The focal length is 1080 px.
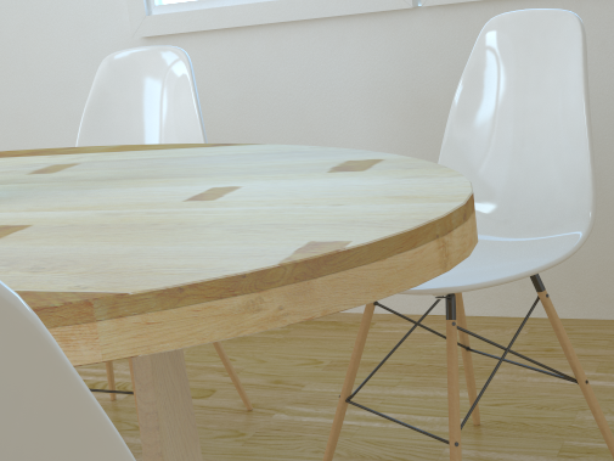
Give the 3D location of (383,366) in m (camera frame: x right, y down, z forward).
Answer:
(0.20, 0.35, 2.84)

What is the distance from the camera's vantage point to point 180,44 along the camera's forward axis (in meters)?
3.31

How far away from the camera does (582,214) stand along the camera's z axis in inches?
77.6

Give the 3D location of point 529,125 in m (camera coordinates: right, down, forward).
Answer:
(0.44, -0.21, 2.12)

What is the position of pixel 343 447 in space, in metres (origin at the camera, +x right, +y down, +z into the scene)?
(0.08, 0.47, 2.40)

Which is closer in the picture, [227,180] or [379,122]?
[227,180]

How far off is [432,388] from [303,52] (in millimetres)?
1077

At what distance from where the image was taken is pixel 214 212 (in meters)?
1.42

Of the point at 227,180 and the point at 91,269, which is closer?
the point at 91,269

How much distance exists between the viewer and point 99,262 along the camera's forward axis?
123cm

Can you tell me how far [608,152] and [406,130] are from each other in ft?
1.84

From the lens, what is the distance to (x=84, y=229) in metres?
1.41

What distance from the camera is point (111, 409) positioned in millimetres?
2773

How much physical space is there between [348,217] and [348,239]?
0.36 feet

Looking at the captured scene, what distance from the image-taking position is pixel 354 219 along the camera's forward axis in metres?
1.28

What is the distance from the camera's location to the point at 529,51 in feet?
6.94

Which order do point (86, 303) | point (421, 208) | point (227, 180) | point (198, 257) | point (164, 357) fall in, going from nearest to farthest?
point (86, 303)
point (198, 257)
point (421, 208)
point (164, 357)
point (227, 180)

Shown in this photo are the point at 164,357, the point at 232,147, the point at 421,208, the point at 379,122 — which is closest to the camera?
the point at 421,208

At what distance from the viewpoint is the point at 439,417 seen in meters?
2.49

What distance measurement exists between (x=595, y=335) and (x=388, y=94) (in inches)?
34.1

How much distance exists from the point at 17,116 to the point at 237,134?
853 mm

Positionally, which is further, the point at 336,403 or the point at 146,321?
the point at 336,403

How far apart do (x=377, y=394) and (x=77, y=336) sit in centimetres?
166
